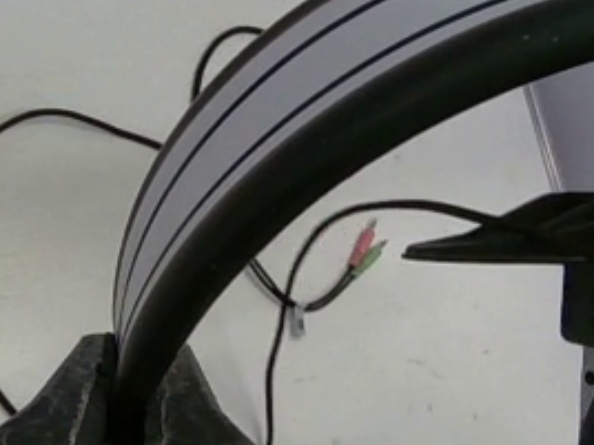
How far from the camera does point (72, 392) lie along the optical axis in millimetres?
110

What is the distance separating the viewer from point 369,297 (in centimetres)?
66.1

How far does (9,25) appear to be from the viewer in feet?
1.687

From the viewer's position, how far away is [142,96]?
56.7 centimetres

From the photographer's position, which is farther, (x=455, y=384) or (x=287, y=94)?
(x=455, y=384)

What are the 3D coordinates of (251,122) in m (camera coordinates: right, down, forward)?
(-0.006, -0.013, 0.114)

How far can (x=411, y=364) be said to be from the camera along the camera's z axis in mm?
675

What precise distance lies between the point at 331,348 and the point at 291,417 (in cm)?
6.2

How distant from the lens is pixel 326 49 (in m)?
0.113

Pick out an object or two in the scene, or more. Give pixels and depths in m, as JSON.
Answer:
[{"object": "white headband", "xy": [364, 32], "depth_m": 0.112}]

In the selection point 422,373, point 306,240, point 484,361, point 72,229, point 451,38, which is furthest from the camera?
point 484,361

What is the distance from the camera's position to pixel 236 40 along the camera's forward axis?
0.629 m

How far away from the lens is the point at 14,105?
1.655ft

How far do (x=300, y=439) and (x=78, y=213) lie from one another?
0.216 m

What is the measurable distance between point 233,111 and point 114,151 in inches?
17.25

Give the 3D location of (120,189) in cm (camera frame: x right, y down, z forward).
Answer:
(-11.1, -2.1, 54.1)

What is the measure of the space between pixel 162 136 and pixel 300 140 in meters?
0.480

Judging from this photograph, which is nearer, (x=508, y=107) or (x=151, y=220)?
(x=151, y=220)
